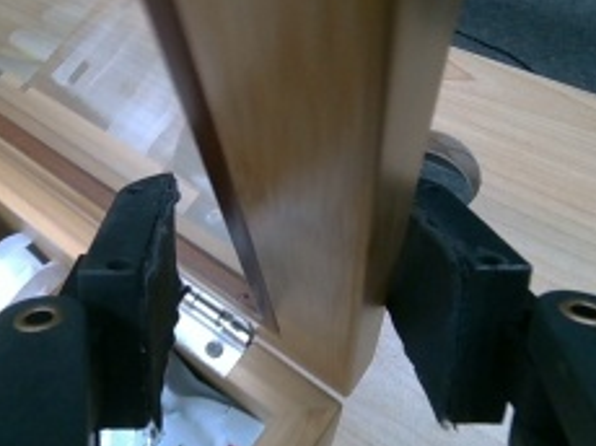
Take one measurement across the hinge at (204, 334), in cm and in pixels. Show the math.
Actual span ≈ 1.5 cm
Edge pixels: (192, 354), (224, 306)
Span in pixels = √((224 - 192)² + (354 - 306)²) = 58 px
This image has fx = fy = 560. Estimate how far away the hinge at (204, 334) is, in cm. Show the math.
Depth = focal length · actual span / span in pixels = 560 · 1.5 / 58 = 14.5 cm
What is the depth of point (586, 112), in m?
0.272
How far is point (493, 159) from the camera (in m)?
0.261
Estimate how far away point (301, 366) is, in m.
0.142
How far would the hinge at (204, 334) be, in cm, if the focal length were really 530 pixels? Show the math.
Depth = focal length · actual span / span in pixels = 530 · 1.5 / 58 = 13.7 cm
